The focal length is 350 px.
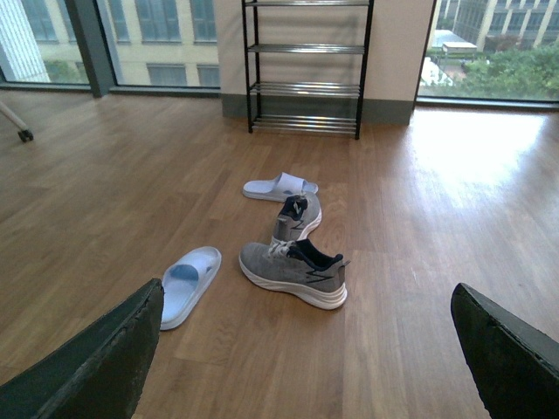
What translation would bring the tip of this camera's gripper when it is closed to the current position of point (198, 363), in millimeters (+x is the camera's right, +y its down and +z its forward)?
(-155, 250, 529)

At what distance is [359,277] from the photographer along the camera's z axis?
2.675ft

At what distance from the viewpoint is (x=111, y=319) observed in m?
0.079

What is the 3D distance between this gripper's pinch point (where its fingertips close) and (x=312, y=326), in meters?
0.636

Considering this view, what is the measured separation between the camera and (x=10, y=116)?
5.146ft

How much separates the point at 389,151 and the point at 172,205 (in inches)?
36.45

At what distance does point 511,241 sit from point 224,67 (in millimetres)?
1412

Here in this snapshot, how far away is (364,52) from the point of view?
4.808ft

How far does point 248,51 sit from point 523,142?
52.22 inches

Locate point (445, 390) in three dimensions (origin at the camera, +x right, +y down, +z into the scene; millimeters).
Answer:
(284, 303, 589)

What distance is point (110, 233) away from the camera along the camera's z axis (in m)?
0.966

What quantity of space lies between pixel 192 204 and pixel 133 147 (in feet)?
1.954

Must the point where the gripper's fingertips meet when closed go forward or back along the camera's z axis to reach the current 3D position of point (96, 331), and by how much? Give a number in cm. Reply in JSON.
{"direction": "back", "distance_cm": 2.5}

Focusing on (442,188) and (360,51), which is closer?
(442,188)

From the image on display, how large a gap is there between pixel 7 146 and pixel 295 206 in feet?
4.465

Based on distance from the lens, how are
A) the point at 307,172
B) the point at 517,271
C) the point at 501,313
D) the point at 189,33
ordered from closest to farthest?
the point at 501,313, the point at 517,271, the point at 307,172, the point at 189,33

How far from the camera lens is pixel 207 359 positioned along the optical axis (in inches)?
25.04

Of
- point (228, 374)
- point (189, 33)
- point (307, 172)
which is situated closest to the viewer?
point (228, 374)

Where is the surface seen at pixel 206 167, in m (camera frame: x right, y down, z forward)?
(-0.281, -0.179, 1.338)

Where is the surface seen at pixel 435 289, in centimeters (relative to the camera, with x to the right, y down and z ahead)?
(35.2, 17.1, 78.3)

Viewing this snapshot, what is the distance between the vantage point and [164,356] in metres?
0.638

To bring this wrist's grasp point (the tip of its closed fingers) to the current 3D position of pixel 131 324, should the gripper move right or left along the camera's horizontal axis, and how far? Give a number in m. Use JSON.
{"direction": "left", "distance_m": 0.042}

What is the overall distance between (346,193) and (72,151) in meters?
1.148

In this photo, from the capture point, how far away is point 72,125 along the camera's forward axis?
5.715 ft

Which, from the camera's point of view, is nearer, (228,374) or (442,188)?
(228,374)

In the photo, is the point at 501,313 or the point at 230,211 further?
the point at 230,211

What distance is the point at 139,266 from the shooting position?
2.795ft
